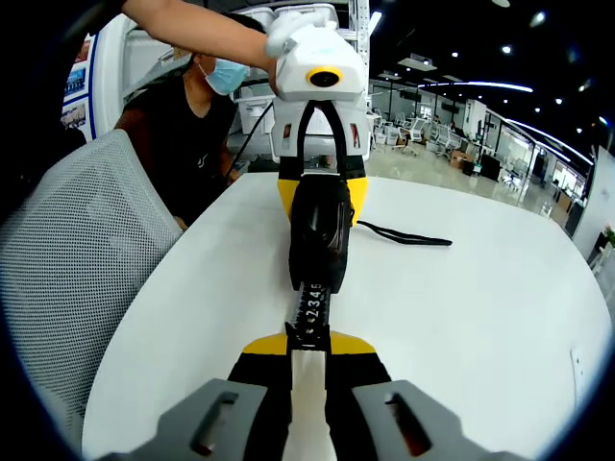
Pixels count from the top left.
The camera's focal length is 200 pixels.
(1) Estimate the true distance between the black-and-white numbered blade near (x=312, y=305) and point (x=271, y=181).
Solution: 31.8 centimetres.
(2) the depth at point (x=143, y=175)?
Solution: 20.1 centimetres.
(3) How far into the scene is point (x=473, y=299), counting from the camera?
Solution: 16.6 centimetres.
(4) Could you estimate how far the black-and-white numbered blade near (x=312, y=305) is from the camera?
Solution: 13.2 centimetres.
